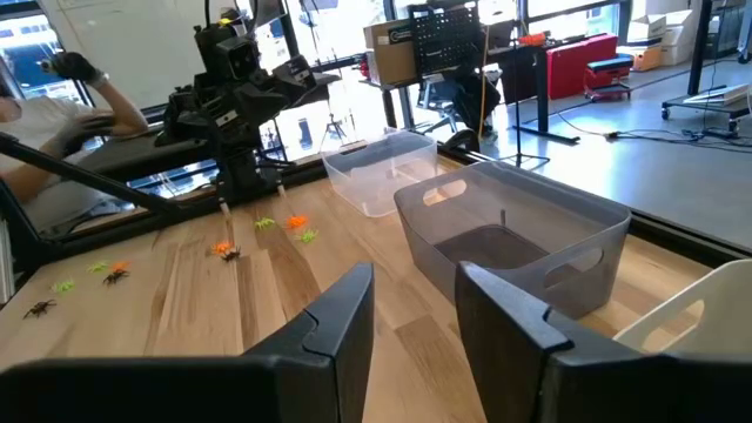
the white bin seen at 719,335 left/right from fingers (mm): right: 204
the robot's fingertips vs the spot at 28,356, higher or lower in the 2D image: higher
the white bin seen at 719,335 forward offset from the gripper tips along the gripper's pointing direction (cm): 10.2
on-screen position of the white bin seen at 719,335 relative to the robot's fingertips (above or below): below
